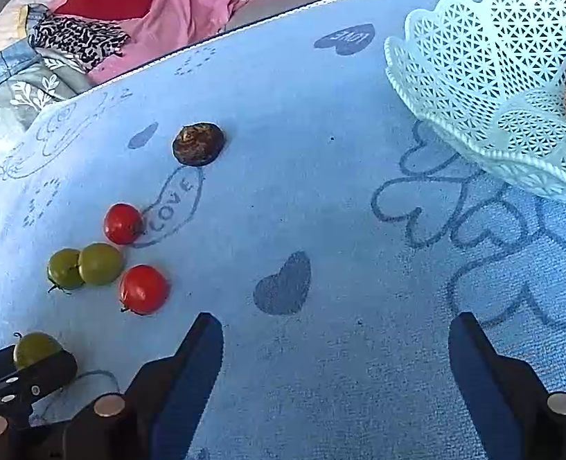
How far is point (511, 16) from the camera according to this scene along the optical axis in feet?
0.778

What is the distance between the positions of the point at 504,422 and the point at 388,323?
106 mm

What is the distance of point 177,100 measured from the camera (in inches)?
16.56

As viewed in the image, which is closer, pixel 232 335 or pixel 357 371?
pixel 357 371

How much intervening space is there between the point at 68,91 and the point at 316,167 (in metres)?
1.056

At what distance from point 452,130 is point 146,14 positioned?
5.645 ft

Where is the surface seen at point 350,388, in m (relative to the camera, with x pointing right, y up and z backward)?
(0.027, -0.065, -0.165)

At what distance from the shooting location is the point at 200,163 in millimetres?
317

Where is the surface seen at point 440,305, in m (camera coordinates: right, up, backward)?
(0.066, -0.033, -0.171)

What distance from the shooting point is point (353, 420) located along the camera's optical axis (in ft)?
0.509

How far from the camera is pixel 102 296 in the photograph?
262 millimetres

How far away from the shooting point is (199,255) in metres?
0.254

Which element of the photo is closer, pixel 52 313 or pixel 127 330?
pixel 127 330

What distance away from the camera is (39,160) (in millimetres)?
463

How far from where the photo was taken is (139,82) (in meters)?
0.517

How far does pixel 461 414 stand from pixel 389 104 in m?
0.214

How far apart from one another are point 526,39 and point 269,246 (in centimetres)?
22.2

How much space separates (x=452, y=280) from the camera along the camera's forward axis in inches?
6.92

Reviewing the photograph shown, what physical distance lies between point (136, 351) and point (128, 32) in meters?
1.454

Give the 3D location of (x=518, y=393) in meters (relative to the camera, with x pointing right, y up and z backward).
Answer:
(0.048, -0.035, -0.074)

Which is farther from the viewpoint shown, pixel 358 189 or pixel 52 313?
pixel 52 313

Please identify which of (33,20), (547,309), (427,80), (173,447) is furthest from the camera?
(33,20)

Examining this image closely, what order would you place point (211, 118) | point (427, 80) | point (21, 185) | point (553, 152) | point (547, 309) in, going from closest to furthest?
1. point (547, 309)
2. point (553, 152)
3. point (427, 80)
4. point (211, 118)
5. point (21, 185)
